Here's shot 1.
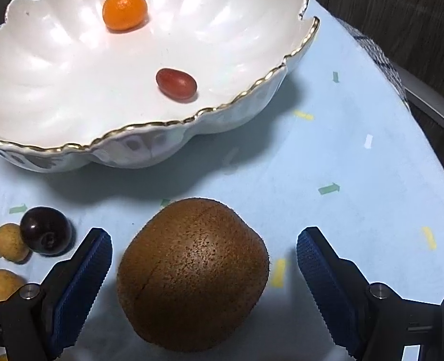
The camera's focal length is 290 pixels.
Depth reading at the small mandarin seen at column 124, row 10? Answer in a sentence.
The camera sees the small mandarin seen at column 124, row 10 at a depth of 23.5 centimetres.
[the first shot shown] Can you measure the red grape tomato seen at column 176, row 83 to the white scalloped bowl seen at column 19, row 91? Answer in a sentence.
The straight-line distance between the red grape tomato seen at column 176, row 83 and the white scalloped bowl seen at column 19, row 91 is 13.9 centimetres.
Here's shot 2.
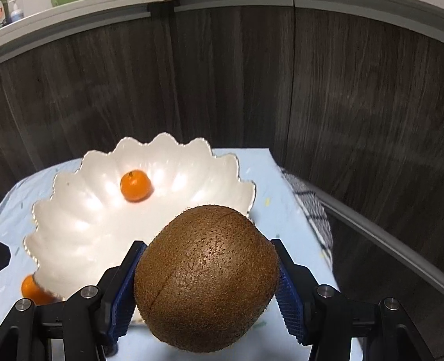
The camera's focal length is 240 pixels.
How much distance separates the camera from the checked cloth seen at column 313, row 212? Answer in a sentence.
From the lens, the checked cloth seen at column 313, row 212 is about 32.0 centimetres away.
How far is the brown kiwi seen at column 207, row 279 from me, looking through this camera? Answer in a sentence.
In camera coordinates, the brown kiwi seen at column 207, row 279 has a depth of 7.0 centimetres.
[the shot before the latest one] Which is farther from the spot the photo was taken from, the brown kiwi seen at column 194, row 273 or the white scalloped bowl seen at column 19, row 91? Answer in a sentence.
From the camera's viewpoint, the farther of the brown kiwi seen at column 194, row 273 and the white scalloped bowl seen at column 19, row 91 is the white scalloped bowl.
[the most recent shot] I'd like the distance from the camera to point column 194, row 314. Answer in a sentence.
In camera coordinates, point column 194, row 314 has a depth of 6.7 centimetres.
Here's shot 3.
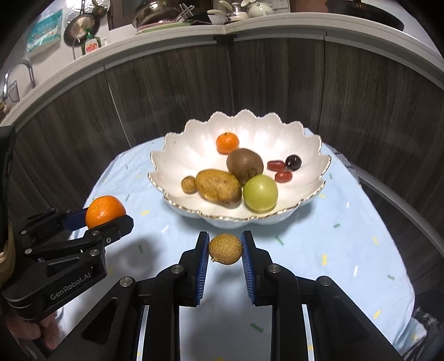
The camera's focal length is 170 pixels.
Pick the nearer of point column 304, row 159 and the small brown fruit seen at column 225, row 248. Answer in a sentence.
Of point column 304, row 159 and the small brown fruit seen at column 225, row 248, the one in front from the camera's view is the small brown fruit seen at column 225, row 248.
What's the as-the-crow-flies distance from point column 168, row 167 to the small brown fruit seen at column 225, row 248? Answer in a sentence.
The direct distance between point column 168, row 167 and the small brown fruit seen at column 225, row 248 works out to 21.4 centimetres.
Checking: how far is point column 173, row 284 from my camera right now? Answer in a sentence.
Point column 173, row 284 lies at roughly 6.5 centimetres from the camera.
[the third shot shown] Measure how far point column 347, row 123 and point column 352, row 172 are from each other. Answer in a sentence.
A straight line from point column 347, row 123 to point column 352, row 172 would be 14.7 centimetres long.
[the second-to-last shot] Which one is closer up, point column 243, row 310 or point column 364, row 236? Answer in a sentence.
Weighing point column 243, row 310 against point column 364, row 236 for camera distance, the nearer is point column 243, row 310.
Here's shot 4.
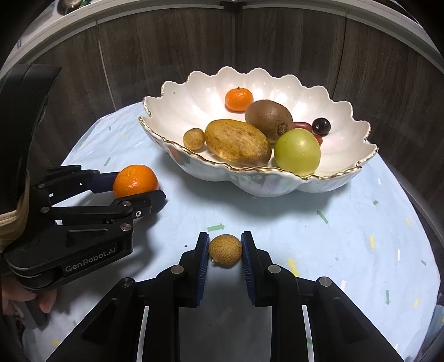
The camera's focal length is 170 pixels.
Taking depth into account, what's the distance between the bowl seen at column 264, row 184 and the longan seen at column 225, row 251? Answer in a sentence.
Taking depth into account, the bowl seen at column 264, row 184 and the longan seen at column 225, row 251 are 4.9 centimetres apart.
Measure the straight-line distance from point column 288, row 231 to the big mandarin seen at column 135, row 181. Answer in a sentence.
The Euclidean distance from point column 288, row 231 to the big mandarin seen at column 135, row 181 measures 13.7 centimetres.
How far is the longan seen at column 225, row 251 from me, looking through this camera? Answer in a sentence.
The longan seen at column 225, row 251 lies at roughly 10.7 centimetres from the camera.
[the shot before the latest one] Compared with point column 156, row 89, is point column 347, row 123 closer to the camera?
yes
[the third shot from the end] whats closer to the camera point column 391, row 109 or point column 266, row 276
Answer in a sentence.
Comparing point column 391, row 109 and point column 266, row 276, the smaller distance from the camera belongs to point column 266, row 276.
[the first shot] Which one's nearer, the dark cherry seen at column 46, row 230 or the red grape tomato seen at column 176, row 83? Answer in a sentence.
Between the dark cherry seen at column 46, row 230 and the red grape tomato seen at column 176, row 83, the one closer to the camera is the dark cherry.
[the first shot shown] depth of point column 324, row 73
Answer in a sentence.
From where the picture was taken, point column 324, row 73 is about 21.9 centimetres away.
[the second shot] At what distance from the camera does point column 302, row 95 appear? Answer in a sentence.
The estimated depth of point column 302, row 95 from the camera is 35.9 centimetres.
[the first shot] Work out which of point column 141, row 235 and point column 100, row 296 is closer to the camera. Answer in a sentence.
Comparing point column 141, row 235 with point column 100, row 296, the nearer to the camera is point column 141, row 235.
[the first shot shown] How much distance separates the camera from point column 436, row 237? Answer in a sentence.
Measured from the camera, point column 436, row 237 is 13.7 centimetres away.
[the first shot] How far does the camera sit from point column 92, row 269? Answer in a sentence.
Point column 92, row 269 appears at a camera distance of 9.3 centimetres.
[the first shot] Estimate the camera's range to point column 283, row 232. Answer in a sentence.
The distance from the camera to point column 283, row 232 is 14.8 centimetres.
